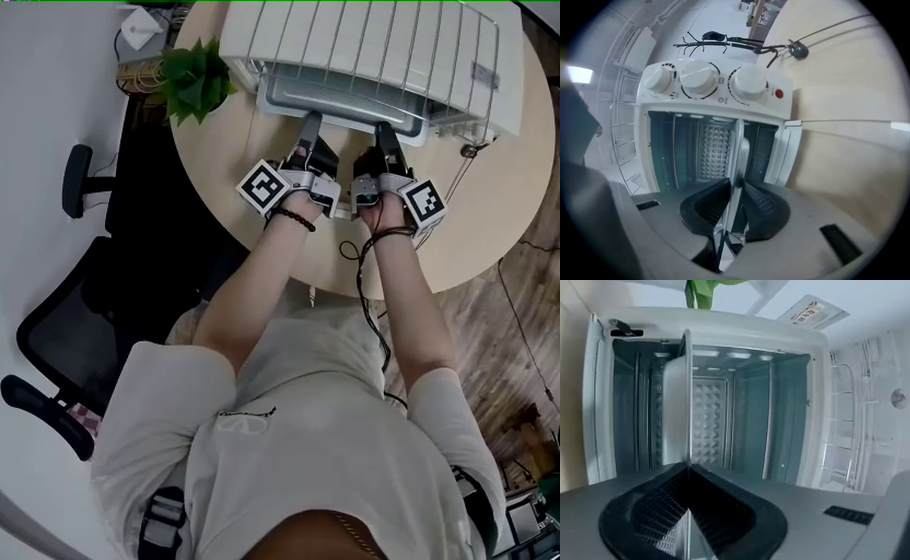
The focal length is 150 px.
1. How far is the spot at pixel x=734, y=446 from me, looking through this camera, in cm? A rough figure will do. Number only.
40
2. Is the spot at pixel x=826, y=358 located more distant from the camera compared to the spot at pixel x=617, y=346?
Yes
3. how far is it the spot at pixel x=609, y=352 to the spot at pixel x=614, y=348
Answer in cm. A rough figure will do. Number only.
2
